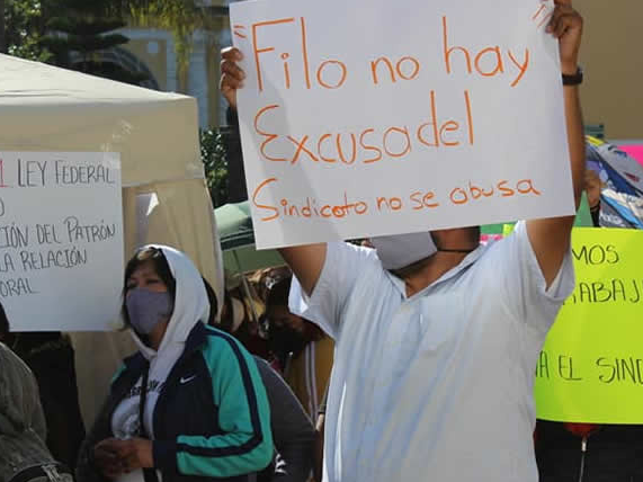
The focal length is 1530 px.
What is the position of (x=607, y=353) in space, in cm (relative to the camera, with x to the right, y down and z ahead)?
(79, 31, 424)

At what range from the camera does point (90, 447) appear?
15.4ft

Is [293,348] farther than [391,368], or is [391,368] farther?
[293,348]

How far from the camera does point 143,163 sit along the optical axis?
618 cm

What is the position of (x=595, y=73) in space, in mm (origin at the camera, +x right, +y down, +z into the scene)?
(3833, -2343, 21460)

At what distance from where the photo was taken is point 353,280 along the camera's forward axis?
11.4 ft

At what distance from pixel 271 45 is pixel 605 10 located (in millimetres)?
18476

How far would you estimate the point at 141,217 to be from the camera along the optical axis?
6.26m

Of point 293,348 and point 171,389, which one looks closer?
point 171,389

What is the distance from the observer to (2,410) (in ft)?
11.7

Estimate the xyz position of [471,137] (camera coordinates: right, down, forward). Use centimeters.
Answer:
(33, -23, 338)

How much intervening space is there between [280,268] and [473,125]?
3290 mm

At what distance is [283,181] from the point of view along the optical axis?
3.45 m

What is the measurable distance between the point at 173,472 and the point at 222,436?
18 cm

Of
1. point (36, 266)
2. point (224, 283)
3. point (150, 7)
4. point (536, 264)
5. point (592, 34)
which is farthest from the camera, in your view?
point (150, 7)

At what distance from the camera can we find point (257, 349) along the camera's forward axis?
634 cm

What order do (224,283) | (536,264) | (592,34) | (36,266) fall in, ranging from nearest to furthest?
(536,264)
(36,266)
(224,283)
(592,34)

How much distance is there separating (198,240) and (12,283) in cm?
101

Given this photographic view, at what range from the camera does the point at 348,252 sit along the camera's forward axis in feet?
11.5

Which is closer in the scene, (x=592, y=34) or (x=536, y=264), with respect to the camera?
(x=536, y=264)

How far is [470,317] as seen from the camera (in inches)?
130

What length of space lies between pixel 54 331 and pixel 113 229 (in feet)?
1.68

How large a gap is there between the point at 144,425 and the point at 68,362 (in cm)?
171
